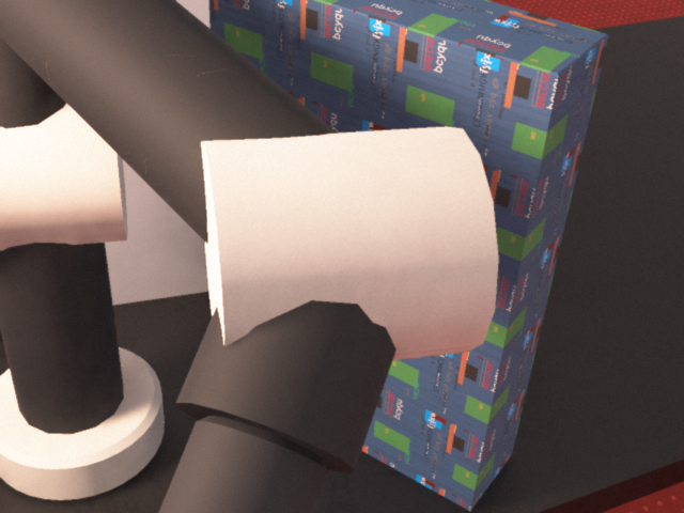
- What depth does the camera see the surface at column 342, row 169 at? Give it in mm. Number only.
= 291
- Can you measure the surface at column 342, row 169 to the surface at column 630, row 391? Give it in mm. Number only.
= 417
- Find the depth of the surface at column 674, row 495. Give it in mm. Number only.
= 1717
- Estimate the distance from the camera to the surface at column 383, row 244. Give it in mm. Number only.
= 285
